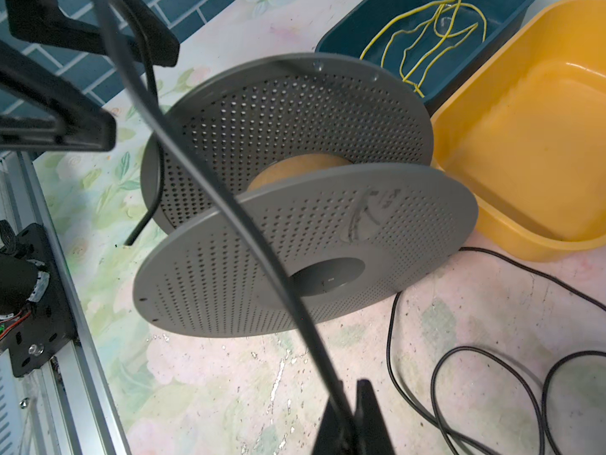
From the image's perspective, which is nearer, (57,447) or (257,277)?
(257,277)

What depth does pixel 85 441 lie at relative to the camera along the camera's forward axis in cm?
31.9

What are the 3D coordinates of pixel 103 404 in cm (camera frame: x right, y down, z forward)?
(-20.0, 17.0, 32.7)

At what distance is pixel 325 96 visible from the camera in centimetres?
14.6

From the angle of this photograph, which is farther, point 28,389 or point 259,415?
point 28,389

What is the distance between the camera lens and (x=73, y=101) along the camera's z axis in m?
0.108

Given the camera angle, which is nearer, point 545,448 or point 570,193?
point 545,448

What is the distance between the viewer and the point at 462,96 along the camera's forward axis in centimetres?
24.6

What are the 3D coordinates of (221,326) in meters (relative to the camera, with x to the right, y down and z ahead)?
(-0.053, 0.063, 0.205)

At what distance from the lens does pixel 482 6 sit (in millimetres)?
341

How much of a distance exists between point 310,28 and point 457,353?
1.600 ft

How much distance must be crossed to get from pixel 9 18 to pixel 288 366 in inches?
10.74

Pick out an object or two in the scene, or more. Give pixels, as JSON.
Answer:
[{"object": "black cable", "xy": [261, 246]}]

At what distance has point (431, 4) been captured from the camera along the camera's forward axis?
35.4cm

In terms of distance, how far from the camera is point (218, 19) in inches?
22.51

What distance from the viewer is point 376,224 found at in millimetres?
138

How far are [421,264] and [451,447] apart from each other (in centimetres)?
13.4

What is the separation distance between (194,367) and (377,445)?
28.6cm
